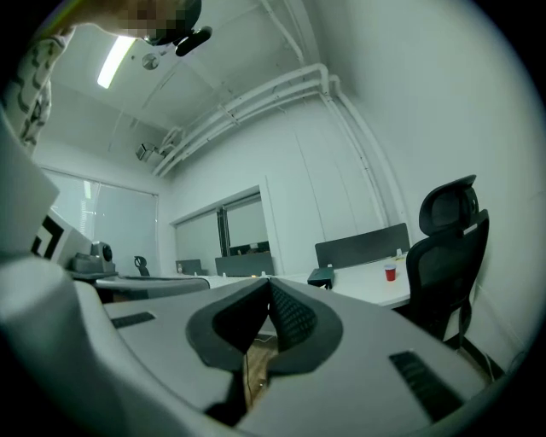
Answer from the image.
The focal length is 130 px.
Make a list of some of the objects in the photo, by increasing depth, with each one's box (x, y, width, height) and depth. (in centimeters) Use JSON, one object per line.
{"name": "dark desk divider panel", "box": [316, 224, 94, 45], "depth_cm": 83.9}
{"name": "white pipe", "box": [322, 96, 66, 132], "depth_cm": 93.4}
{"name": "dark desk divider panel", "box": [216, 253, 59, 24], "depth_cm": 130.5}
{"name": "window", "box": [176, 194, 94, 82], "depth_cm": 175.1}
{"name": "dark desk divider panel", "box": [176, 259, 28, 17], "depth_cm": 176.6}

